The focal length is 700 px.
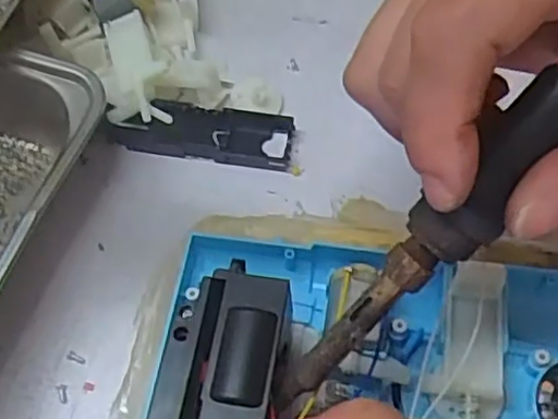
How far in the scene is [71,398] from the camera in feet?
0.845

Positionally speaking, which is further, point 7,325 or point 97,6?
point 97,6

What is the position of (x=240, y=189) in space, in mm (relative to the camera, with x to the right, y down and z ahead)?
(-17, -9, 304)

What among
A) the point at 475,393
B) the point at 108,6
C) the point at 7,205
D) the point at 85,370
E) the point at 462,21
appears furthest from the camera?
the point at 108,6

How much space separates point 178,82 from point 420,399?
0.561 feet

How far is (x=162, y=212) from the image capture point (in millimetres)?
296

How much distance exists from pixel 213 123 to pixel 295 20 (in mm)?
77

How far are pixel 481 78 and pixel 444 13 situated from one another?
1.6cm

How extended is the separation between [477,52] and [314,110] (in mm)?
168

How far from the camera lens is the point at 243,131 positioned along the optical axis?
0.312 m

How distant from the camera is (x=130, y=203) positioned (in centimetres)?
29.8

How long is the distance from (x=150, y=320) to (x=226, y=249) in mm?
36

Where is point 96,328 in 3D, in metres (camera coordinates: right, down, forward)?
(-0.071, 0.047, 0.271)

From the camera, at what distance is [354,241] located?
0.243 m

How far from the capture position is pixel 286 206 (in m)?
0.300

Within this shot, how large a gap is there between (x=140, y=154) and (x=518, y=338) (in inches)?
6.79

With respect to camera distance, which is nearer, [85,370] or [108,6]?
[85,370]

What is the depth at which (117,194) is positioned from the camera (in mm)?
300

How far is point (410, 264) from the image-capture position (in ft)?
0.612

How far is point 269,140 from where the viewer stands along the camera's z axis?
1.028ft

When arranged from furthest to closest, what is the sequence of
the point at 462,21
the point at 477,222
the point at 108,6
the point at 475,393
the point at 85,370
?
1. the point at 108,6
2. the point at 85,370
3. the point at 475,393
4. the point at 477,222
5. the point at 462,21

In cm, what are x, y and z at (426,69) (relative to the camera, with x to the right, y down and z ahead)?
(3.3, -3.1, 15.9)

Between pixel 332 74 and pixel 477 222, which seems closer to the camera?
pixel 477 222
